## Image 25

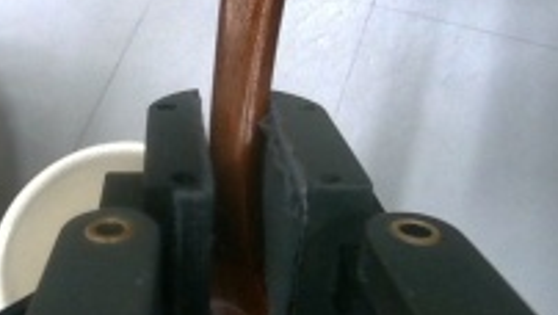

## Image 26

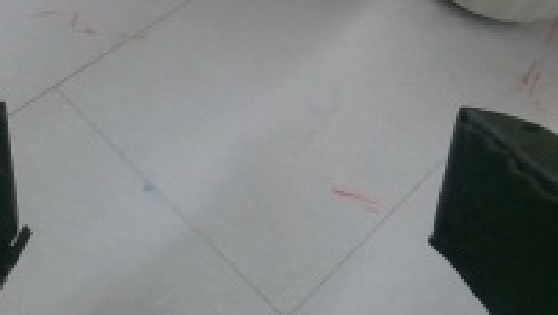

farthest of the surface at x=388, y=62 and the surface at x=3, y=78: The surface at x=388, y=62
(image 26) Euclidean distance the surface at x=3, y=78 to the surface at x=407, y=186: 0.120 m
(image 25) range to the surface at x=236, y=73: 0.094 m
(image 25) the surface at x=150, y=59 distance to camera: 0.250 m
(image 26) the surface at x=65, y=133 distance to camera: 0.161 m
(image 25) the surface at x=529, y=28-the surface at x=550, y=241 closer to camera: The surface at x=550, y=241
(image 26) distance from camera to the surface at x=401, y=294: 0.160 m
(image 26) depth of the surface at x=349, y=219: 0.169 m
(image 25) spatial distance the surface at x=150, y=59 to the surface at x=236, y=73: 0.166 m
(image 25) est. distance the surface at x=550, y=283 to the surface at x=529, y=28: 0.107 m
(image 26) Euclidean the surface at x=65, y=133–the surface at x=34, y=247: 0.034 m
